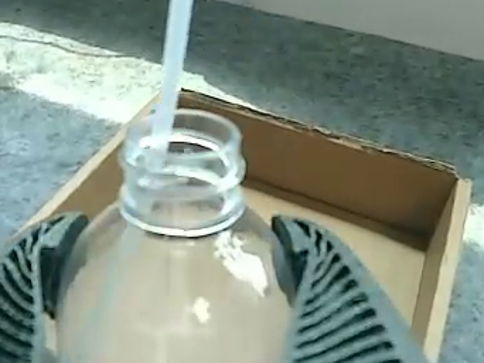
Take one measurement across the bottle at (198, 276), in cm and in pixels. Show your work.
Real size ≈ 3.8 cm
Edge pixels: (61, 276), (289, 276)
Size in the image = 289 - 61 = 228 px
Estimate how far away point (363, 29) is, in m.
0.475
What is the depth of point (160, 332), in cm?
9.6
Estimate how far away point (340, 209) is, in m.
0.316
